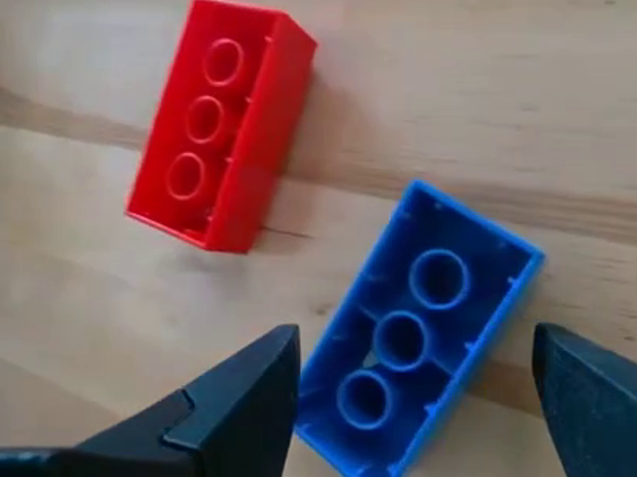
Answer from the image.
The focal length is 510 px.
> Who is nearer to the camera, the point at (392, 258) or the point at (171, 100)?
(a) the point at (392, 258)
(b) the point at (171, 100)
(a)
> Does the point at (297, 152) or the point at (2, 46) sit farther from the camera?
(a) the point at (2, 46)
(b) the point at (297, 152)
(a)
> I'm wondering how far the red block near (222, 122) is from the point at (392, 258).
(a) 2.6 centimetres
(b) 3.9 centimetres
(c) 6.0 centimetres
(c)
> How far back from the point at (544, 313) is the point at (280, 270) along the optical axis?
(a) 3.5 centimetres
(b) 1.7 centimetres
(a)
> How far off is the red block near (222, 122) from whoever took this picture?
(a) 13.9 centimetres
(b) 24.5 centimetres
(a)
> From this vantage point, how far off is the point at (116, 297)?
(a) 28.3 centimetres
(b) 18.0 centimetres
(b)
